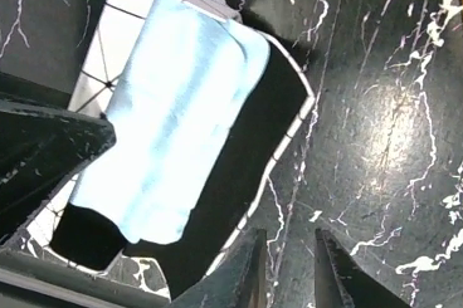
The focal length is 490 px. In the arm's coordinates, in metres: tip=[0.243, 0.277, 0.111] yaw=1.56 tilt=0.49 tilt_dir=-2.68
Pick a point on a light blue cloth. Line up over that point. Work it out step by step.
Light blue cloth: pixel (194, 67)
Going straight down, the gripper lands at: (341, 123)
Gap right in the image ≈ -0.065 m
Gap up in the image ≈ 0.028 m
Image right, in the arm's axes = (cos(yaw), sin(yaw)) = (cos(1.56), sin(1.56)) = (0.011, 1.000)
Image up, in the arm's axes = (-sin(yaw), cos(yaw)) = (-1.000, 0.011)
Move = gap right · image right + gap up · image up = -0.065 · (0.011, 1.000) + 0.028 · (-1.000, 0.011) = (-0.029, -0.065) m
New position = tip + move = (0.243, 0.277) + (-0.029, -0.065) = (0.214, 0.212) m
Length of the move = √((-0.029)² + (-0.065)²) = 0.071 m
Lined up to begin with (within 0.02 m)? 0.071 ≥ 0.02, so no
